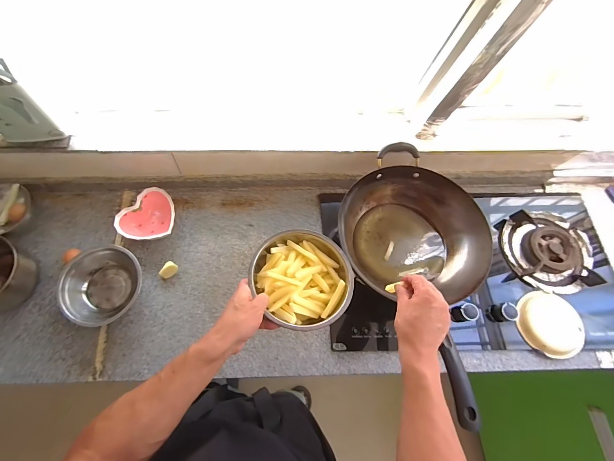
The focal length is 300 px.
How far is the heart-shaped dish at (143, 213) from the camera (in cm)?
76.1
